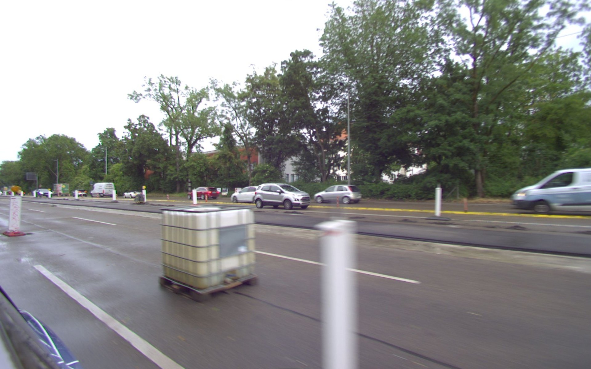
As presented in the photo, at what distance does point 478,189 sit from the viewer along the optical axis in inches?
868

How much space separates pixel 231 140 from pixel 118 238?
3139cm

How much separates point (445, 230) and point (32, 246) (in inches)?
476

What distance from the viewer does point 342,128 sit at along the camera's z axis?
3026 centimetres

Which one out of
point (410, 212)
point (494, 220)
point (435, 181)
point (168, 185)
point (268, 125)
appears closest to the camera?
point (494, 220)

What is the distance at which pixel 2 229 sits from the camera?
41.2 ft

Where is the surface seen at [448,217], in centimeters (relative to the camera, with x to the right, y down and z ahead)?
(696, 144, 1354)

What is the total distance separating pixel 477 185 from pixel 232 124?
2686 cm

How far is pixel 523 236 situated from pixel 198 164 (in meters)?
37.8

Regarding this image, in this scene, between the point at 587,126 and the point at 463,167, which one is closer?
the point at 463,167

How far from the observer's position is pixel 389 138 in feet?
78.9

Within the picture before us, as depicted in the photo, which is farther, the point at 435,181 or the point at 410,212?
the point at 435,181

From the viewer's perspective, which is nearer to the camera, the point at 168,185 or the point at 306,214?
the point at 306,214

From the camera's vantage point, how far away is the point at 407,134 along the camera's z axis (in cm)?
2438

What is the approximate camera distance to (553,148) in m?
25.1

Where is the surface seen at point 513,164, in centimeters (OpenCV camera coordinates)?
(1654, -141, 2285)

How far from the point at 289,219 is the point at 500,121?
18.5 meters

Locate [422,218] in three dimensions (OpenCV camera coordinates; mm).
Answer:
(5586, 1451, 13011)

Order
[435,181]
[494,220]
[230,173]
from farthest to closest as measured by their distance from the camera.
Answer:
[230,173] > [435,181] > [494,220]

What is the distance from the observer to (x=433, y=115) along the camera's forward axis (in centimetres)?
2090

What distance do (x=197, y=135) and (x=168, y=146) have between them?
186 inches

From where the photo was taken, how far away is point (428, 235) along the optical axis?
349 inches

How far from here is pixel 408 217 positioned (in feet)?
45.3
